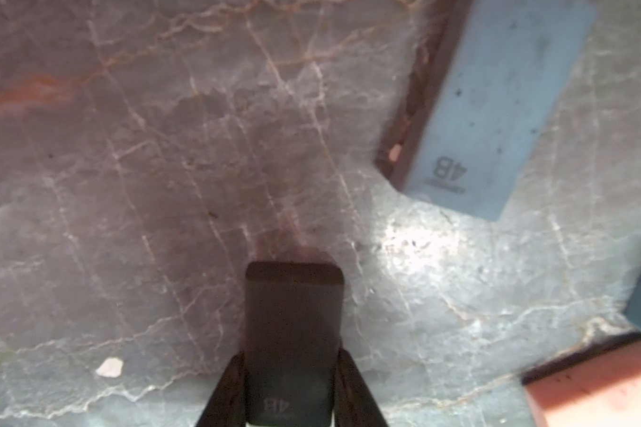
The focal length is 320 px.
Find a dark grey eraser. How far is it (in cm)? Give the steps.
Pixel: (519, 28)
Opposite edges: (431, 72), (547, 118)
Apparent span = √((547 − 431)² + (118 − 72)²) = 125 px
Real span ≈ 2.6 cm
Distance = focal length × real span ÷ apparent span = 320 × 2.6 ÷ 125 = 6.7 cm
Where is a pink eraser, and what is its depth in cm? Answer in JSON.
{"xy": [639, 395], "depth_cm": 8.6}
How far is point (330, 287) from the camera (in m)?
0.081
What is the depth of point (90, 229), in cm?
8.5
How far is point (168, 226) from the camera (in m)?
0.084
